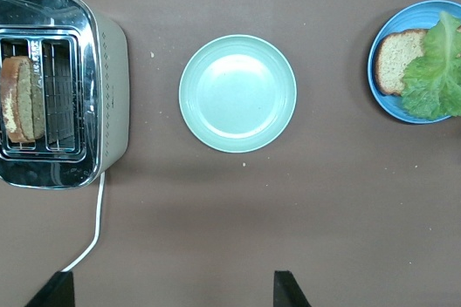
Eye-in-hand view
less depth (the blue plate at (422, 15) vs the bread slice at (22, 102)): The bread slice.
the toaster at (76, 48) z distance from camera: 41.0 centimetres.
